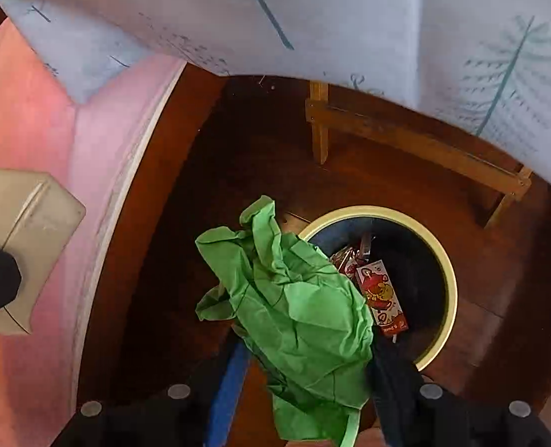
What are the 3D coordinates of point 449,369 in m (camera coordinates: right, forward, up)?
(0.383, 0.550, -0.323)

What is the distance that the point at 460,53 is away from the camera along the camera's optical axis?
0.065m

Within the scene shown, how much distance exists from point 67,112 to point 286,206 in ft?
1.658

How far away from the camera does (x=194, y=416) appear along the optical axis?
0.232ft

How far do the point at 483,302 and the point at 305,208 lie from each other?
17.81 inches

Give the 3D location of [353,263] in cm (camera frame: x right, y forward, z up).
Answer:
(14.3, 55.5, -7.4)

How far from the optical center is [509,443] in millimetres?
44

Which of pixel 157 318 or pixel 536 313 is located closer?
pixel 536 313

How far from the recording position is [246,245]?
0.114m

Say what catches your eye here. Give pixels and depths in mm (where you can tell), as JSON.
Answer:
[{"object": "crumpled green paper wad", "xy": [296, 305], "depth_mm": 98}, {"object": "waste bin", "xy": [448, 280], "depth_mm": 335}, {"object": "red printed wrapper", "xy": [380, 295], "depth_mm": 526}, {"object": "pink quilt", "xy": [25, 145]}]

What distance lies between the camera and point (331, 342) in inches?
3.80

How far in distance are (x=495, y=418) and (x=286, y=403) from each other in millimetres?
78

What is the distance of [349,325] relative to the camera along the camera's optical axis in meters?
0.098

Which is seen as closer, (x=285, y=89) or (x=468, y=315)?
(x=468, y=315)

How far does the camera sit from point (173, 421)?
0.211ft

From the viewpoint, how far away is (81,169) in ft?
1.273

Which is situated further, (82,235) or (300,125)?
(300,125)

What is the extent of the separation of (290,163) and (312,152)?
0.057 m
